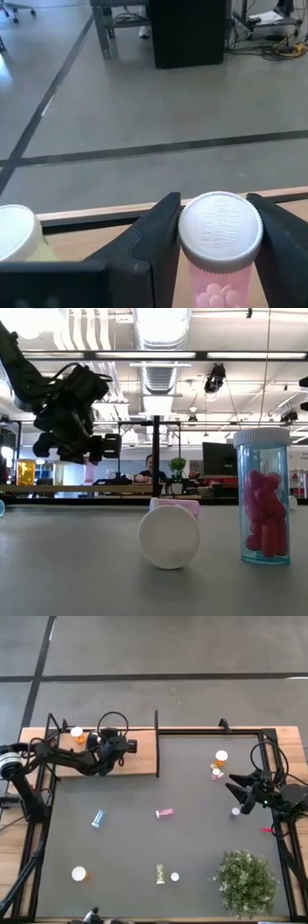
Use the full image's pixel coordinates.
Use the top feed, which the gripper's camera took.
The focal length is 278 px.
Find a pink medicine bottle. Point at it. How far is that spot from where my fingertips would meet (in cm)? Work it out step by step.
Where the fingertips would meet: at (214, 205), depth ≈ 11.0 cm
Pink medicine bottle: at (218, 248), depth ≈ 7.9 cm
Forward = object depth - fingertip depth = 7.9 - 11.0 = -3.1 cm
Right of the fingertips ≈ -0.2 cm
Down from the fingertips ≈ 0.7 cm
Distance = √(forward² + right² + down²) = √((-3.1)² + (-0.2)² + 0.7²) = 3.2 cm
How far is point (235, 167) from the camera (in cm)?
147.8
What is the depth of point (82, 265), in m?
0.036
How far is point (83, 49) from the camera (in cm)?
275.6
